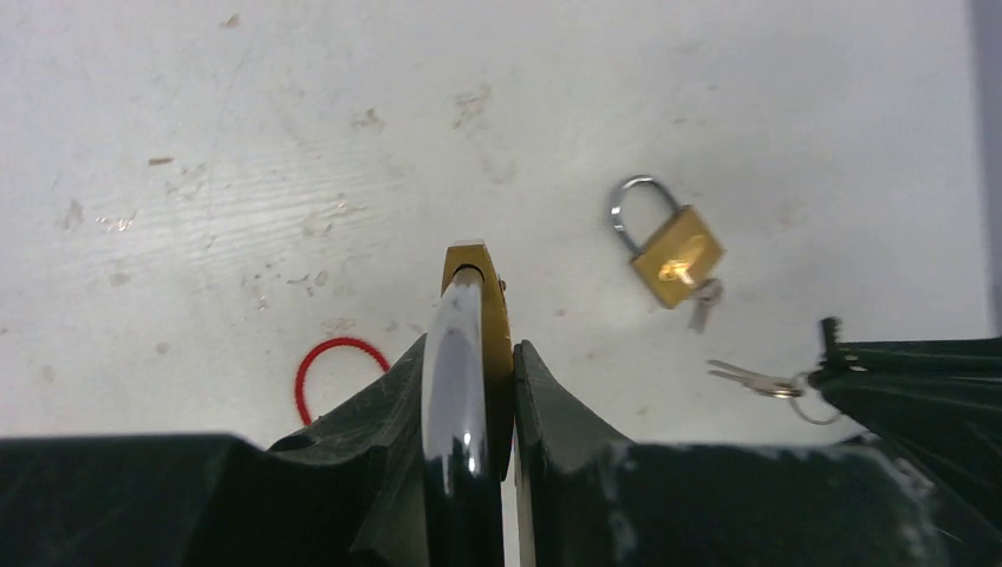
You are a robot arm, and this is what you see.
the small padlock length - 10.1 cm.
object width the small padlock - 6.1 cm.
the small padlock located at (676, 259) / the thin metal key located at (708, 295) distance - 5.4 cm.
